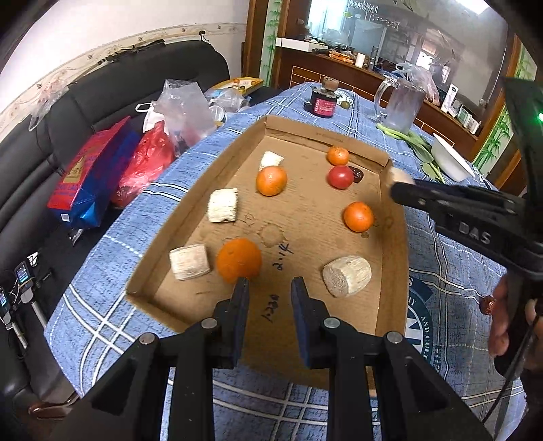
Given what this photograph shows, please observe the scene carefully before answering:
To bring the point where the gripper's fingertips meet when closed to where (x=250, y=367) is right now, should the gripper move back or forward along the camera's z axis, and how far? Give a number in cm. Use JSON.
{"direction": "back", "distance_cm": 2.8}

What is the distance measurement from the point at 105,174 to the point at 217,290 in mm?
532

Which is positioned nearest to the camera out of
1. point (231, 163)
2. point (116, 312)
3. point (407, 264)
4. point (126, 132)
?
point (116, 312)

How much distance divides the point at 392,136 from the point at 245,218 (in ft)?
1.390

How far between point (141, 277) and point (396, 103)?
22.15 inches

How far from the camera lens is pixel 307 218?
21.7 cm

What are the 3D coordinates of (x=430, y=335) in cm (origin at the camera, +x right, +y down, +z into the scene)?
(16.9, 11.4, 15.0)

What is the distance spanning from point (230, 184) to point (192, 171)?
4.9 cm

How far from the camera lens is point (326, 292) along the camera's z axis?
0.561 feet

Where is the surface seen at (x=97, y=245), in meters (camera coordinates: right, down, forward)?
(-0.182, 0.018, 0.162)

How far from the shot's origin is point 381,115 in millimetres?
404

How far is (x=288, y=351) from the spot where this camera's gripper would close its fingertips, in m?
0.062

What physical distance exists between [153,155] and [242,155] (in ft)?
1.375

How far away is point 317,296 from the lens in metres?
0.168

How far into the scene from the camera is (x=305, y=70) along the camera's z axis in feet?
2.965

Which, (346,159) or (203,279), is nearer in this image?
(203,279)

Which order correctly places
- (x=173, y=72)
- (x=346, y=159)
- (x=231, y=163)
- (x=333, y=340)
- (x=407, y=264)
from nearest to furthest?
(x=333, y=340), (x=407, y=264), (x=231, y=163), (x=346, y=159), (x=173, y=72)

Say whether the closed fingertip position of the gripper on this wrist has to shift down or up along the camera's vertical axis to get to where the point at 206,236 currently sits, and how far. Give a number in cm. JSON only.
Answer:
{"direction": "up", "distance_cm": 2.7}

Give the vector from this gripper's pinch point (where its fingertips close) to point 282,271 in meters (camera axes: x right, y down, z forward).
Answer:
(0.010, 0.003, 0.047)

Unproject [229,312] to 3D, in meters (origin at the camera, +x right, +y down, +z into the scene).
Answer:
(-0.018, 0.038, 0.086)

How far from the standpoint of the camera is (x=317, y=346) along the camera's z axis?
0.068 meters

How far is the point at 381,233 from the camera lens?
221 mm

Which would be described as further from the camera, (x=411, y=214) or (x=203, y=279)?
(x=411, y=214)

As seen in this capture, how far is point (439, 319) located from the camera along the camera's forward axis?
16.1 centimetres

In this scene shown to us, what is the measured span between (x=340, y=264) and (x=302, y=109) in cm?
37.2

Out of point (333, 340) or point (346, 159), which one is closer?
point (333, 340)

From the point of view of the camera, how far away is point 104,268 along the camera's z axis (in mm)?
141
